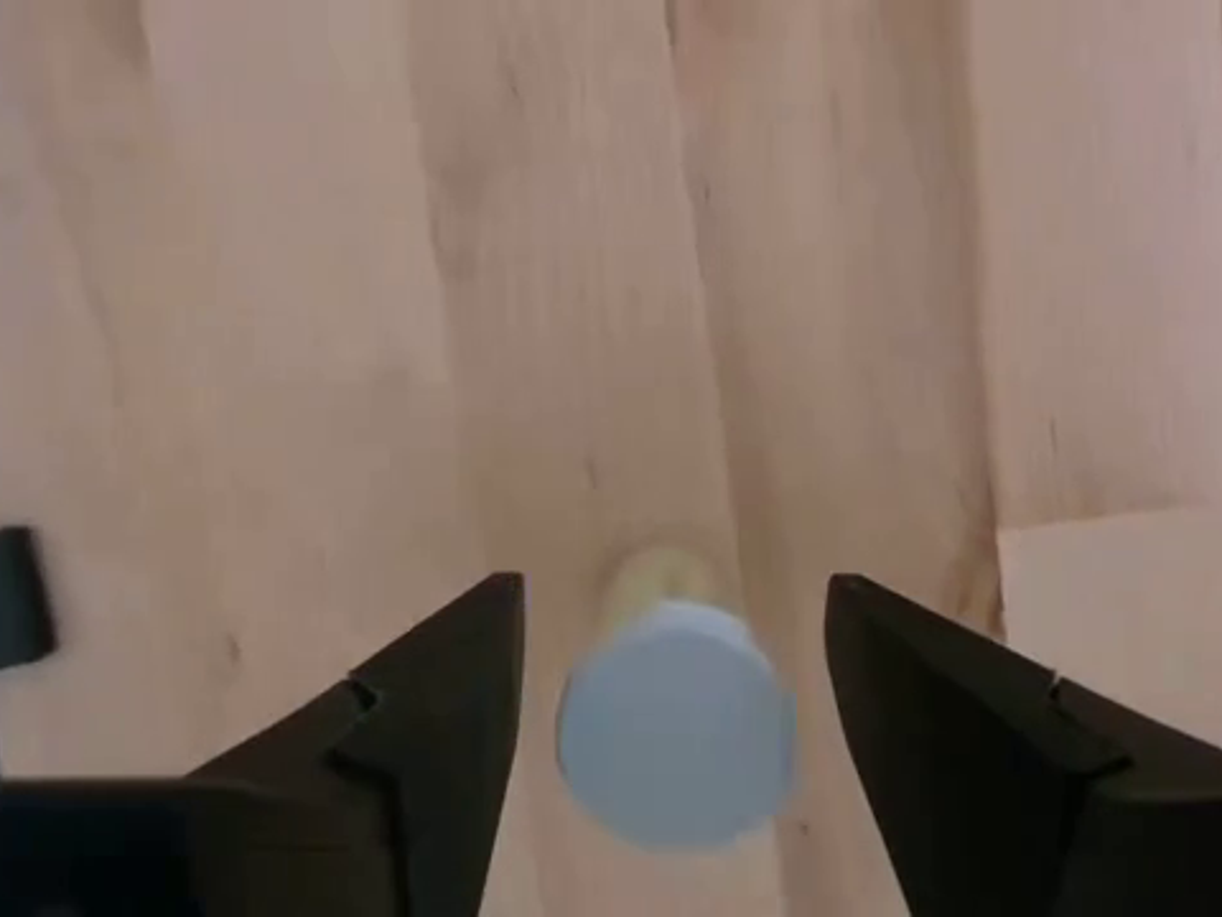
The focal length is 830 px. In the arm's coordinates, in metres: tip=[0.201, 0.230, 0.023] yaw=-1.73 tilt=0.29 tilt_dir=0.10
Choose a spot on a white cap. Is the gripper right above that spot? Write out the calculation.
White cap: at (673, 722)
Going straight down, the gripper lands at: (689, 604)
Error right in the picture ≈ -0.002 m
Error up in the picture ≈ -0.008 m
Picture right, in the arm's axes = (cos(yaw), sin(yaw)) = (cos(-1.73), sin(-1.73)) = (-0.159, -0.987)
Picture up, in the arm's axes = (-sin(yaw), cos(yaw)) = (0.987, -0.159)
Move = error right × picture right + error up × picture up = -0.002 × (-0.159, -0.987) + (-0.008) × (0.987, -0.159) = (-0.008, 0.003) m
New position = tip + move = (0.201, 0.230) + (-0.008, 0.003) = (0.193, 0.233) m
Length of the move = √((-0.008)² + 0.003²) = 0.009 m
Lined up (within 0.02 m)? 0.009 < 0.02, so yes
